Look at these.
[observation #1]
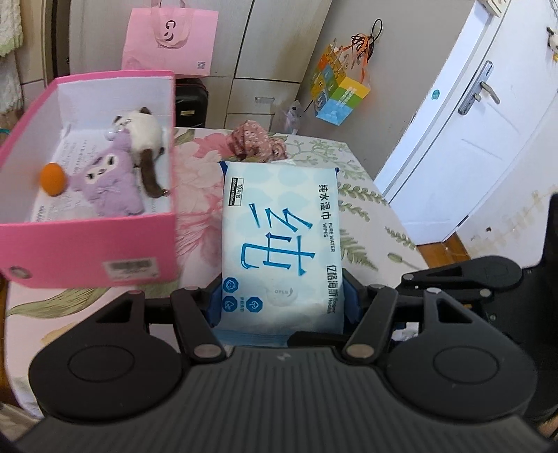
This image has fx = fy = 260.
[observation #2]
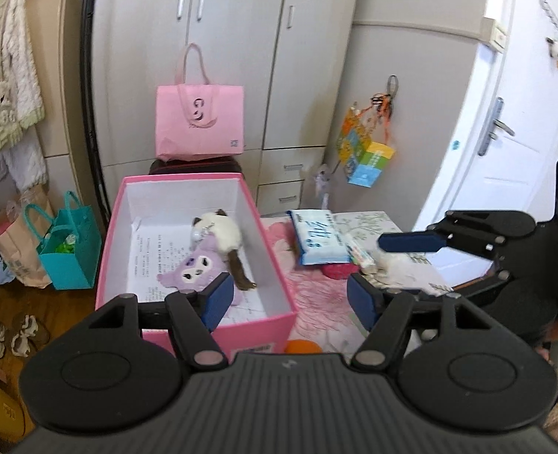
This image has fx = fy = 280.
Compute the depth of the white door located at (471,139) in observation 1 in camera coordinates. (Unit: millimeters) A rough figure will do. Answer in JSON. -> {"answer_mm": 774}
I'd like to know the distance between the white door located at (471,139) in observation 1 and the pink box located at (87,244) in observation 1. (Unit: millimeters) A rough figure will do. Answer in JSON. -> {"answer_mm": 1115}
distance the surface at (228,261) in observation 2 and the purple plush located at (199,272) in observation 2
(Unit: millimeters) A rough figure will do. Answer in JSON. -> {"answer_mm": 52}
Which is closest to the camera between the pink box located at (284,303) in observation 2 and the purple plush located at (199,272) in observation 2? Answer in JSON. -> {"answer": "pink box"}
